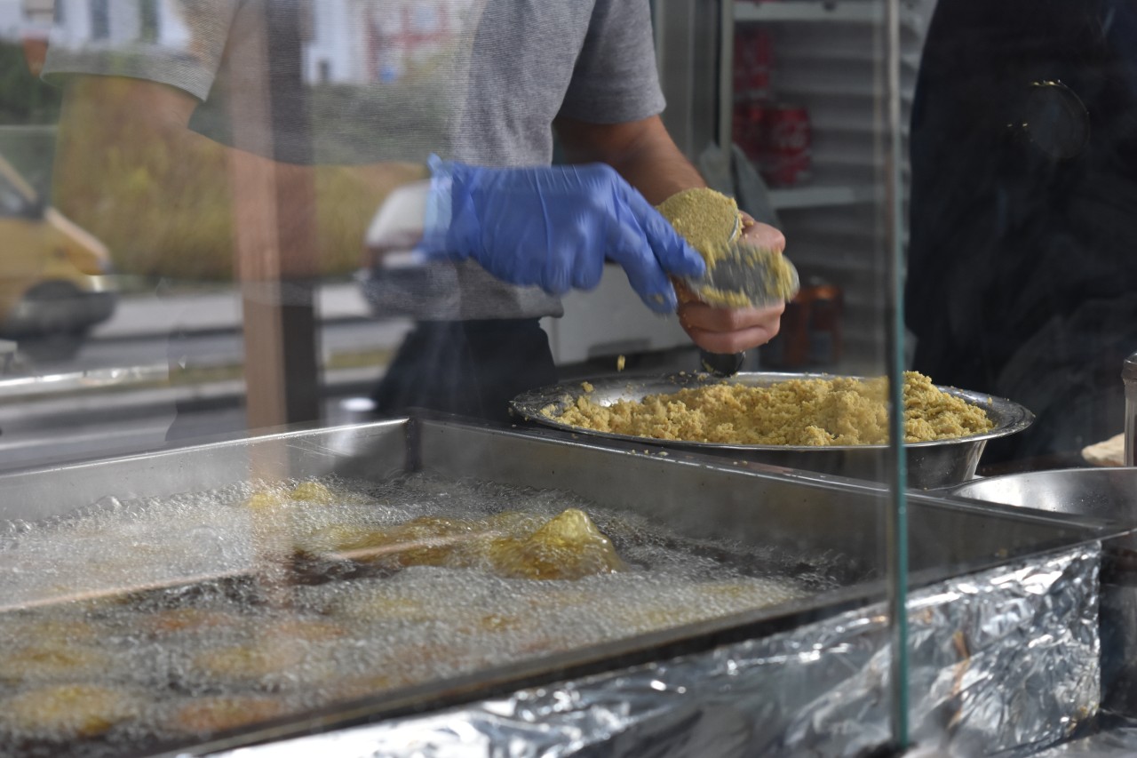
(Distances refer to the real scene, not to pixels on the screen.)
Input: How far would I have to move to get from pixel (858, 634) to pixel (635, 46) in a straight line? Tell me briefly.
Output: Looks like 93 cm.
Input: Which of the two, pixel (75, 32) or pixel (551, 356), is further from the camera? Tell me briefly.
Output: I think pixel (551, 356).
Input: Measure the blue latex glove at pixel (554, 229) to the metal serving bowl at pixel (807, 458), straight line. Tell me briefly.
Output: That's roughly 25 cm.
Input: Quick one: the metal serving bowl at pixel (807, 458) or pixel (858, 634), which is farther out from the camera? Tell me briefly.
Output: The metal serving bowl at pixel (807, 458), it's more distant.
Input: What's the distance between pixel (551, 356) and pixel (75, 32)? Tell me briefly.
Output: Straight line: 58 cm.
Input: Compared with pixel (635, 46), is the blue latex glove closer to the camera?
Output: yep
